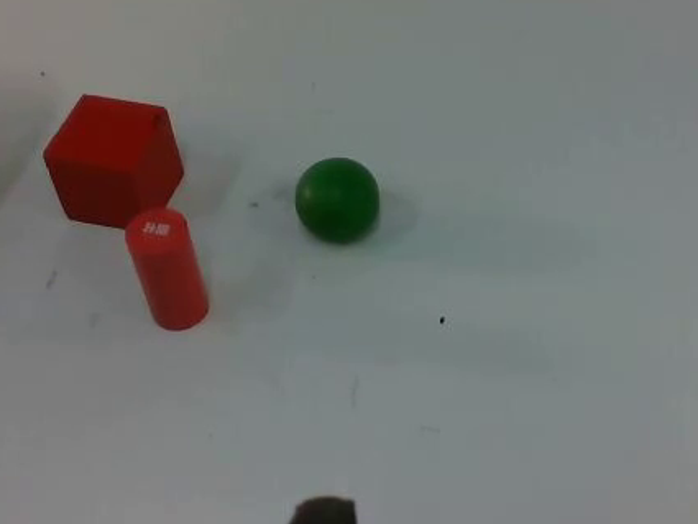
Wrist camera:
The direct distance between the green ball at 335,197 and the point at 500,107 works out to 14.8 centimetres.
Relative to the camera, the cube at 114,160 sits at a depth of 51.5 centimetres.
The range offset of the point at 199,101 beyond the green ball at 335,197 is 11.0 centimetres.
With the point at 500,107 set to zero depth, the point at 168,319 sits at -10.7 centimetres.
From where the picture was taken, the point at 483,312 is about 49.5 centimetres away.
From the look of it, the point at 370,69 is 63.4 centimetres from the camera.
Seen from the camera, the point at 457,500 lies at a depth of 42.5 centimetres.
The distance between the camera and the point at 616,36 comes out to 64.6 centimetres.
